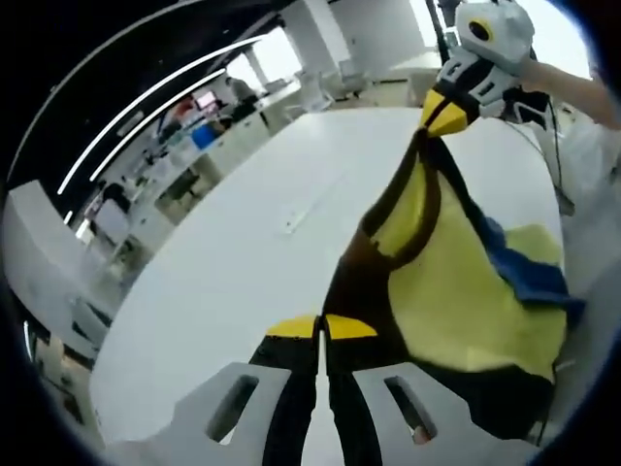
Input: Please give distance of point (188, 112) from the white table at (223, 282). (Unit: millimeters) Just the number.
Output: 6200
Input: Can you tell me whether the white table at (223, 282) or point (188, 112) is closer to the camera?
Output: white table at (223, 282)
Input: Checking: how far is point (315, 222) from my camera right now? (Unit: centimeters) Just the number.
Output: 44.5
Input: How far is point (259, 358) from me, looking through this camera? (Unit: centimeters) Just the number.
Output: 6.6
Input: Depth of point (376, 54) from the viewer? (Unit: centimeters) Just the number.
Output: 320.3
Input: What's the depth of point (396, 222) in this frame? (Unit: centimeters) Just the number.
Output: 15.7
